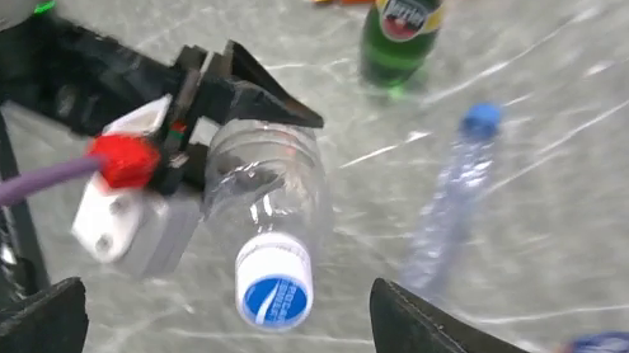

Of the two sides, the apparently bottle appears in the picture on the right.
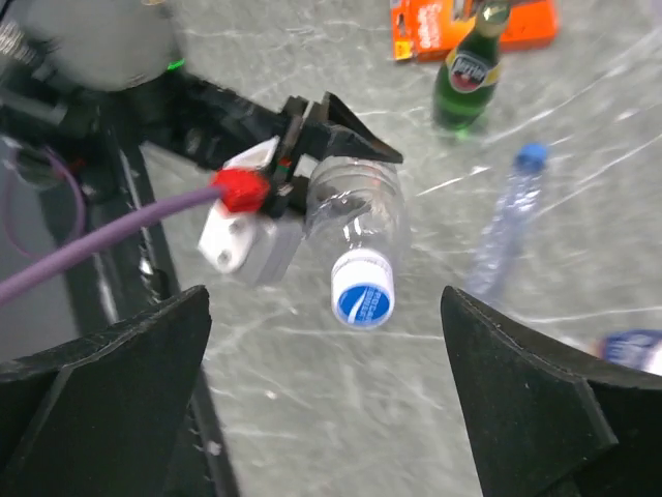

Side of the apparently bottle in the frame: right.
